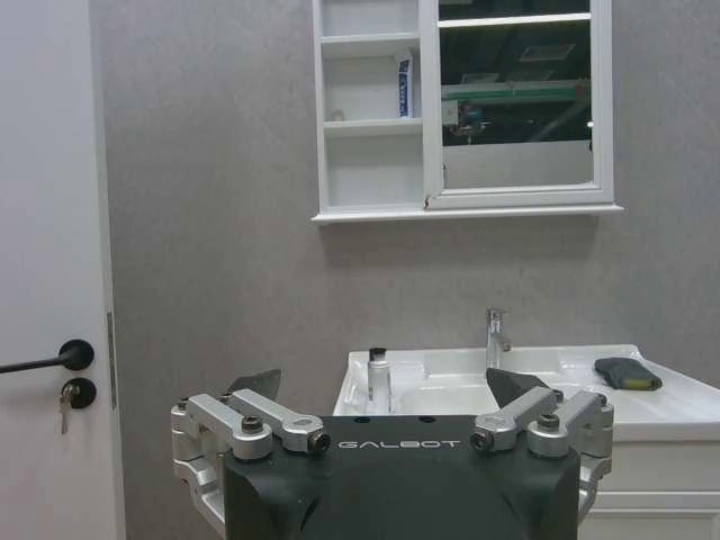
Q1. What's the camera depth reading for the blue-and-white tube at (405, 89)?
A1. I'd estimate 1138 mm.

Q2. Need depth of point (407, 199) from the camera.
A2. 1159 mm from the camera.

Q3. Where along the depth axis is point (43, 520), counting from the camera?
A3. Around 736 mm.

